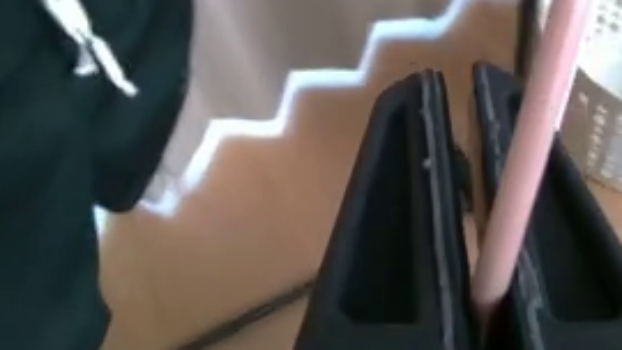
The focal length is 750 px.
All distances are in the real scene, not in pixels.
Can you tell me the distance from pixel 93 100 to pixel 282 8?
0.767 metres

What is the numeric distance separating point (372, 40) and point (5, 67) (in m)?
1.093

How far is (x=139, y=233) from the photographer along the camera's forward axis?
1.456m

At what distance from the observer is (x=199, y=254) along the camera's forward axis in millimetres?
1410

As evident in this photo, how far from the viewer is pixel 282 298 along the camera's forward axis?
1.327 meters

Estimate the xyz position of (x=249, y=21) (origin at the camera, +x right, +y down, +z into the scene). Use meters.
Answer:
(-0.098, -0.259, 1.279)

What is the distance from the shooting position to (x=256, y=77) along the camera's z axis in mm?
1356

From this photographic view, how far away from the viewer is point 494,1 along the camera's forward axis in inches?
61.12

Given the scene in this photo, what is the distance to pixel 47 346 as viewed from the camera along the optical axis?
646 mm

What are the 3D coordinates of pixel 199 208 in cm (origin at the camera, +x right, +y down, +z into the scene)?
(-20.3, 6.0, 145.9)

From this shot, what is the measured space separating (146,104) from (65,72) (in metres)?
0.125

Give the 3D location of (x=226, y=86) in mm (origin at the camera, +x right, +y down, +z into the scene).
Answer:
(-144, -159, 1364)

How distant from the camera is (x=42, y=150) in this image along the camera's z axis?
0.568 m

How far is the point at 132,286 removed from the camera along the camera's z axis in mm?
1405

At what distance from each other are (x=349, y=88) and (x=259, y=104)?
20.4 cm

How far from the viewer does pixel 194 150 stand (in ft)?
4.812

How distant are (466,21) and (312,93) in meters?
0.355

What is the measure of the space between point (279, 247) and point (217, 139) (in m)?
0.266
